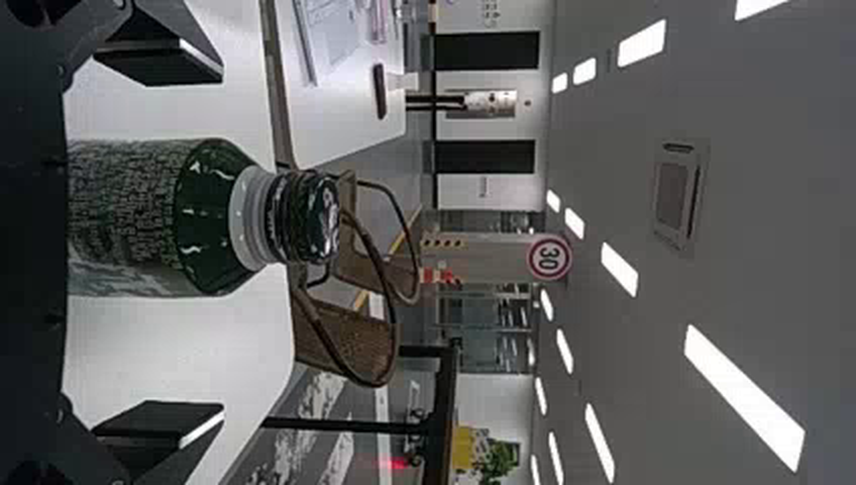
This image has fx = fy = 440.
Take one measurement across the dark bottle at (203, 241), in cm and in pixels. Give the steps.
Actual size ≈ 6.2 cm
Edges: (203, 140), (203, 296)
Size in pixels = 296 - 140 = 156 px
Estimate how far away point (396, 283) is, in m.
2.01
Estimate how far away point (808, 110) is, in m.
2.26
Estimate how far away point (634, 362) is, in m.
4.51
